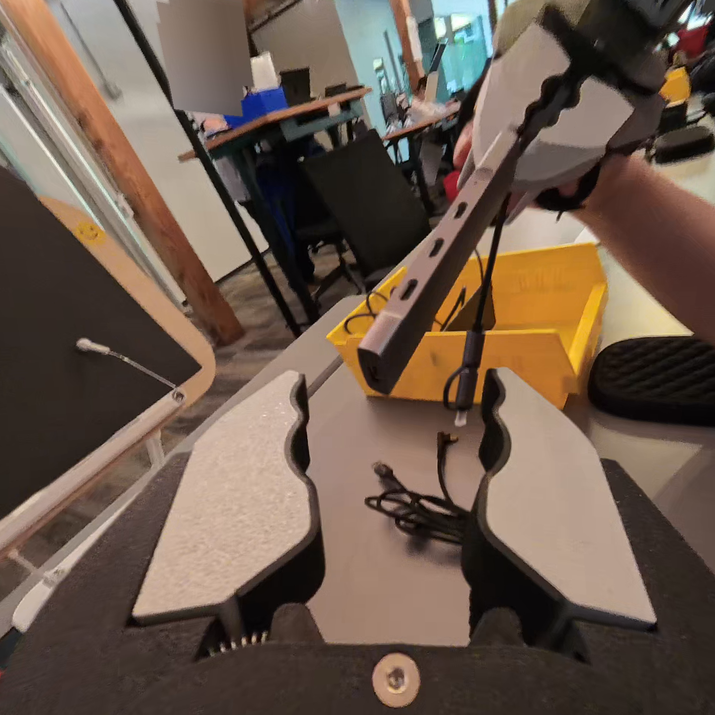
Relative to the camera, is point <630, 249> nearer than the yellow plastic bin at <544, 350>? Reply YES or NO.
YES.
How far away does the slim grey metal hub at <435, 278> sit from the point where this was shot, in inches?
4.4
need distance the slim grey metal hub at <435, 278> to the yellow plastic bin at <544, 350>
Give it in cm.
28.9
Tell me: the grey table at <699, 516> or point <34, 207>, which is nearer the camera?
grey table at <699, 516>
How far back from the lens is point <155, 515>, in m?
0.077
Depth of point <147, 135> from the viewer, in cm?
498.4
